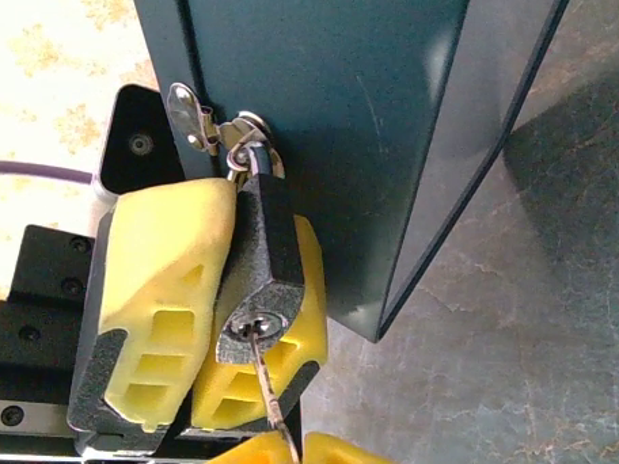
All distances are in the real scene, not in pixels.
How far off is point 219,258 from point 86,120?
577 mm

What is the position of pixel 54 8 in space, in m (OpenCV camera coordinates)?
(-0.283, -0.248, 0.596)

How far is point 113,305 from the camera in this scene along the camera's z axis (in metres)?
0.106

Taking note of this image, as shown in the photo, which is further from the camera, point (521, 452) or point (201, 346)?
point (521, 452)

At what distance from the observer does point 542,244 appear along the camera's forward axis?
0.666 ft

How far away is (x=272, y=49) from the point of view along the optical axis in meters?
0.109

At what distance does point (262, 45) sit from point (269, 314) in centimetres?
5.5

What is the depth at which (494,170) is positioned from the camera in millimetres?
250

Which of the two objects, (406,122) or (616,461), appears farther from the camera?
(616,461)

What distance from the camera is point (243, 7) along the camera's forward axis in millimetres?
106

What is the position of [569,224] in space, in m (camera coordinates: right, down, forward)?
(0.093, -0.003, 0.191)

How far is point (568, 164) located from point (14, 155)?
0.595 meters

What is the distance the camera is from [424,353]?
0.270 metres

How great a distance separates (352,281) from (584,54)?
0.449 ft

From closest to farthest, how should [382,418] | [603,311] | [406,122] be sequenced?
1. [406,122]
2. [603,311]
3. [382,418]

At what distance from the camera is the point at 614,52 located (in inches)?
7.59

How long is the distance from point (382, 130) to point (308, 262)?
0.034 m

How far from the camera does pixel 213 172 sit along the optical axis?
0.155m

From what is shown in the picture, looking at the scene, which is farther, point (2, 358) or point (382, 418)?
point (382, 418)

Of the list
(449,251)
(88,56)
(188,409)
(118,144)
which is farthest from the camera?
(88,56)

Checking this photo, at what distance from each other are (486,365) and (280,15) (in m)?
0.168

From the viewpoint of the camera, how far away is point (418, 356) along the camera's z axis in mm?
274

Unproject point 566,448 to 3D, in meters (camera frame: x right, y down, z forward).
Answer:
(0.082, 0.069, 0.165)
